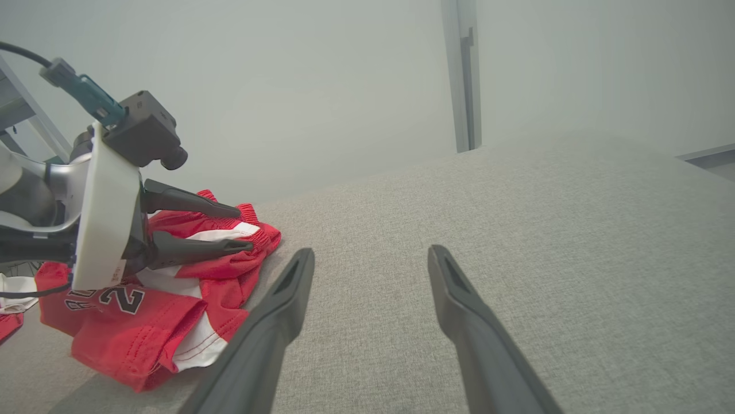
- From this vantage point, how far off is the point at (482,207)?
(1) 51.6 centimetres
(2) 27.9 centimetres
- 2
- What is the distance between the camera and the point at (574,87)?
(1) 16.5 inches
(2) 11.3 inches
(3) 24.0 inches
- 3
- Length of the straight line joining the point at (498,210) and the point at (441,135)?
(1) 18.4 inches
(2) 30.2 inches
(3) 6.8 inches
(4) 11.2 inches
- 1
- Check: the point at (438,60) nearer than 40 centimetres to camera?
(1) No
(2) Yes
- 1
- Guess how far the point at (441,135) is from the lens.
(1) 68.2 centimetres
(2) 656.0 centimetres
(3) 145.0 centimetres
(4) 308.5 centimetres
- 1
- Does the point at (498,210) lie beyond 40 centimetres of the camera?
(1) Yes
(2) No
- 2
